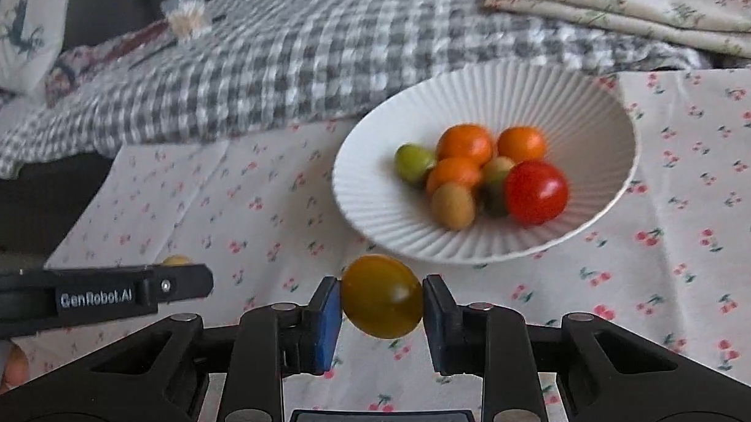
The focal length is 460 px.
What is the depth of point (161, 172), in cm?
49.1
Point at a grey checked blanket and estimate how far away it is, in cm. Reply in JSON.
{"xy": [322, 41], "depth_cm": 47.8}
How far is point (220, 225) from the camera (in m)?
0.383
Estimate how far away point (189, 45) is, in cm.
63.8
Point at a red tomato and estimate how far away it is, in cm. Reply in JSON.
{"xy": [534, 188], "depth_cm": 24.4}
